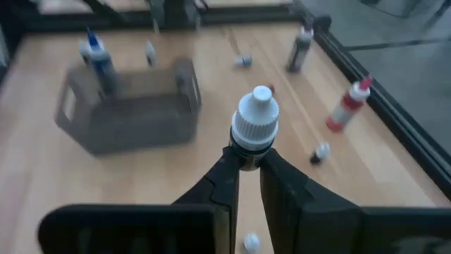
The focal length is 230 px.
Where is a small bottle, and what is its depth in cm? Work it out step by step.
Position in the image: (356, 96)
Edges: (330, 128), (371, 77)
Span in the image = sqrt((371 - 330)^2 + (128 - 77)^2) = 65 px
Real span ≈ 11.0 cm
Distance = focal length * real span / span in the image = 230 * 11.0 / 65 = 38.9 cm
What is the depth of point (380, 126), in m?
0.456
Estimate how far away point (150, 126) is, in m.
0.329
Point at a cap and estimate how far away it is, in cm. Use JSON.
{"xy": [256, 116], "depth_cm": 7.9}
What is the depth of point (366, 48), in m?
2.315
